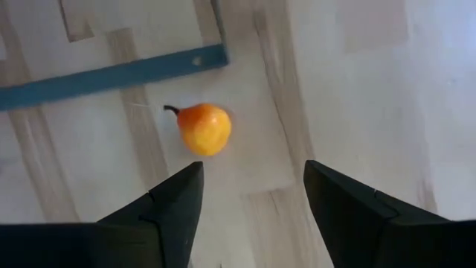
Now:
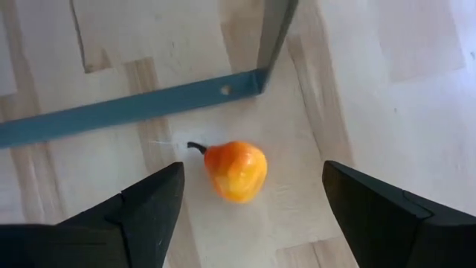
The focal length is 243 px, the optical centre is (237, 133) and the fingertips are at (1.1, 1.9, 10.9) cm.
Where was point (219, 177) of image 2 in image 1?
[188, 134]
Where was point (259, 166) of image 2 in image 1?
[223, 125]
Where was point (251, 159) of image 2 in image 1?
[215, 119]
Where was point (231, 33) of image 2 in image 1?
[202, 5]
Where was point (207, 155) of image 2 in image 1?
[179, 117]
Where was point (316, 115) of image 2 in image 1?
[276, 82]
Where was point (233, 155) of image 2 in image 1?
[201, 116]
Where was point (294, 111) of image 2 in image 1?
[257, 78]
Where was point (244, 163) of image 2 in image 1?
[210, 123]
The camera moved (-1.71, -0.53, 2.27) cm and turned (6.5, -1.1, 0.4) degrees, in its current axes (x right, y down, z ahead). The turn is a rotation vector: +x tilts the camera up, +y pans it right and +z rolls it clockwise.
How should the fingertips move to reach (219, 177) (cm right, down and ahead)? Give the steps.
Same point in image 1: (188, 134)
Lens distortion: small
With the camera's turn undone = (188, 134) rotated by (-6.5, 1.1, -0.4) degrees = (193, 162)
Disparity in x = 193 - 219 = -26 px
Pixels from centre = 193 - 237 = -44 px
Depth = (focal length · move right - pixels from centre · move ahead) / disparity = (243 · (-1.71) - (-44) · 2.27) / (-26) = (-415.53 - (-99.88)) / (-26) = -315.65 / (-26) = 12.1 cm
Right of the camera = (x - centre x) · depth / focal length = (219 - 237) · 12.1 / 243 = -0.9 cm
Down from the camera = (y - centre y) · depth / focal length = (177 - 133) · 12.1 / 243 = 2.2 cm
Offset = (right, down, depth) - fingertips = (-0.9, 2.2, 12.1) - (1.1, 1.9, 10.9) = (-2.0, 0.3, 1.2) cm
Would the fingertips close on that exact spot? maybe
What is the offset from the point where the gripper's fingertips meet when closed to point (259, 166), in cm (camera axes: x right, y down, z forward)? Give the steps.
Same point in image 1: (223, 125)
Lens distortion: small
With the camera's turn undone = (223, 125) rotated by (-6.5, 1.1, -0.4) degrees = (228, 153)
Disparity in x = 228 - 259 = -31 px
Pixels from centre = 228 - 237 = -9 px
Depth = (focal length · move right - pixels from centre · move ahead) / disparity = (243 · (-1.71) - (-9) · 2.27) / (-31) = (-415.53 - (-20.43)) / (-31) = -395.1 / (-31) = 12.7 cm
Right of the camera = (x - centre x) · depth / focal length = (259 - 237) · 12.7 / 243 = 1.1 cm
Down from the camera = (y - centre y) · depth / focal length = (166 - 133) · 12.7 / 243 = 1.7 cm
Offset = (right, down, depth) - fingertips = (1.1, 1.7, 12.7) - (1.1, 1.9, 10.9) = (0.0, -0.2, 1.8) cm
Would the fingertips close on that exact spot? no
